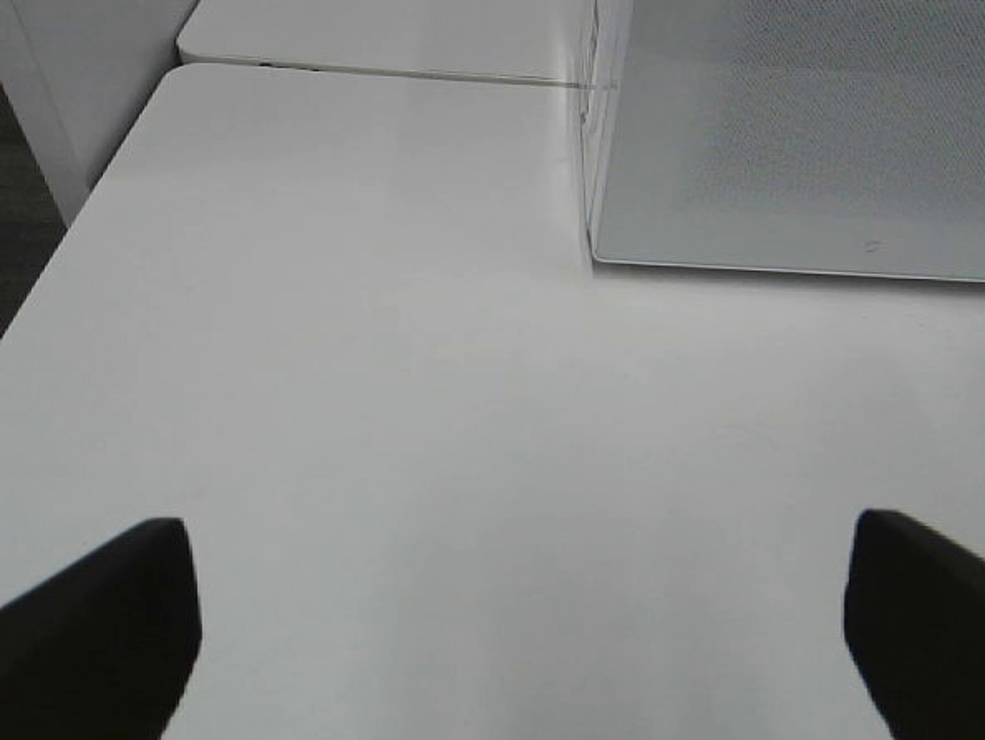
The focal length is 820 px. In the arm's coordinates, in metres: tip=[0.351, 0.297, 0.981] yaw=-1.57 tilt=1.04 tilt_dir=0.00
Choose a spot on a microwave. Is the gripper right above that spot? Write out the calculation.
Microwave: at (829, 133)
Going straight down, the gripper lands: below the picture
Offset right in the picture ≈ 0.163 m
Offset up in the picture ≈ 0.310 m
Picture right, in the arm's axes = (cos(yaw), sin(yaw)) = (cos(-1.57), sin(-1.57)) = (0.001, -1.000)
Picture up, in the arm's axes = (-sin(yaw), cos(yaw)) = (1.000, 0.001)
Move = offset right × picture right + offset up × picture up = 0.163 × (0.001, -1.000) + 0.310 × (1.000, 0.001) = (0.310, -0.163) m
Target = tip + move = (0.351, 0.297) + (0.310, -0.163) = (0.661, 0.134) m
Length of the move = √(0.310² + (-0.163)²) = 0.350 m
Lined up (within 0.02 m)? 0.350 ≥ 0.02, so no
